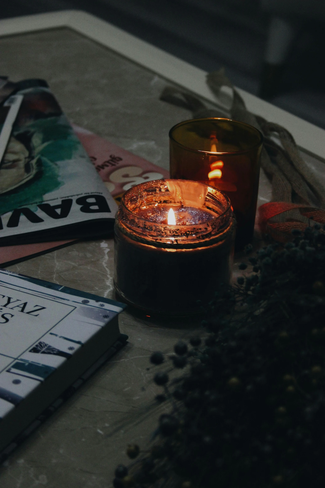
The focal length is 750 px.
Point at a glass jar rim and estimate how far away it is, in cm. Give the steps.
Pixel: (175, 230)
Edges: (116, 218), (231, 219)
Size in pixels = sqrt((231 - 116)^2 + (219 - 218)^2) = 115 px
True size: about 7.5 cm
Distance = focal length * true size / size in pixels = 750 * 7.5 / 115 = 48.9 cm
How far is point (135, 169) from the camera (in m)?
0.69
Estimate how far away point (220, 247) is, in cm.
49.6
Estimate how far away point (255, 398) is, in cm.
38.8
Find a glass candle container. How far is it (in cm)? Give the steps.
Pixel: (172, 246)
Edges: (154, 312), (191, 181)
Size in pixels = sqrt((191 - 154)^2 + (312 - 181)^2) = 136 px
True size: about 9.1 cm
Distance = focal length * true size / size in pixels = 750 * 9.1 / 136 = 50.2 cm
